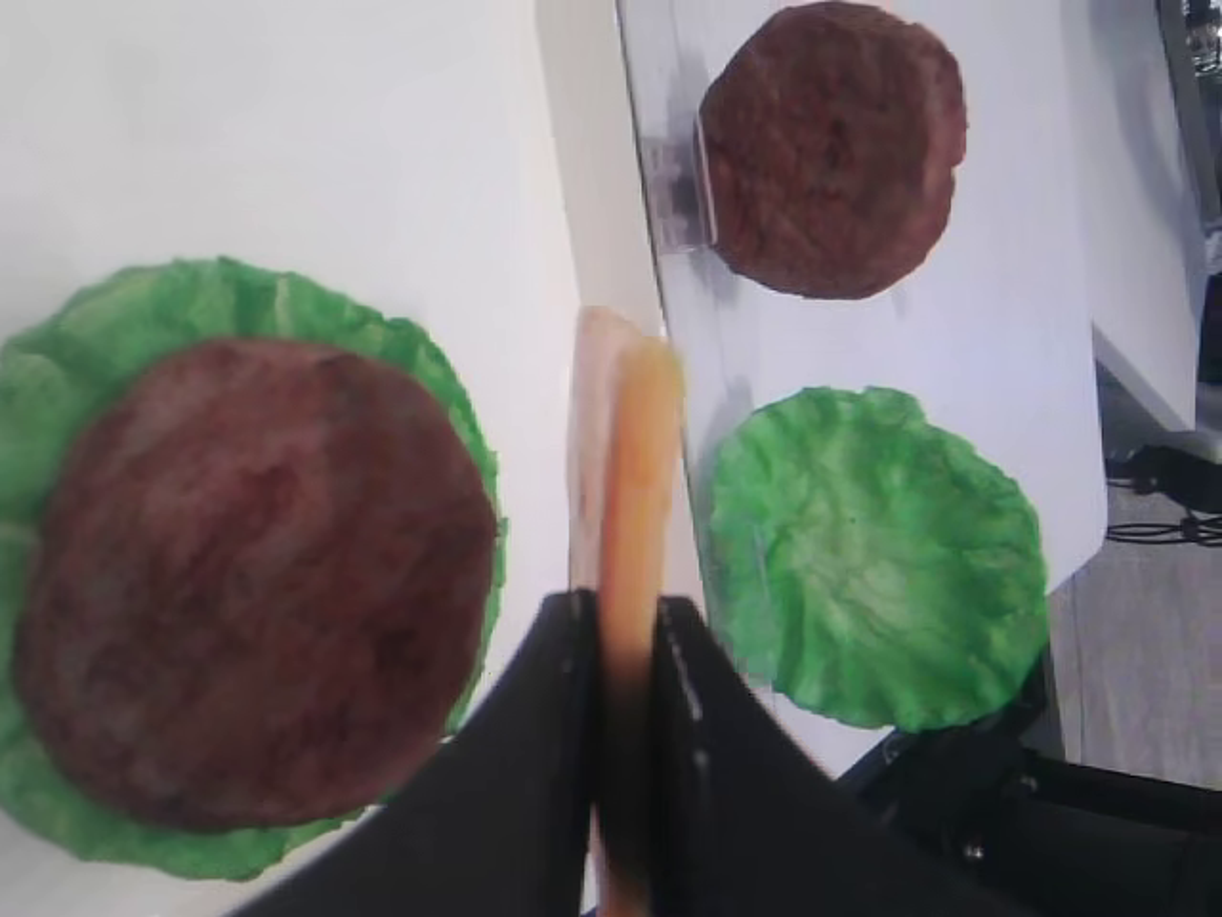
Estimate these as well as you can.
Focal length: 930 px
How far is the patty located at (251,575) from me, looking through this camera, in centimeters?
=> 16.9 centimeters.
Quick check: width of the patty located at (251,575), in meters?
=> 0.084 meters.
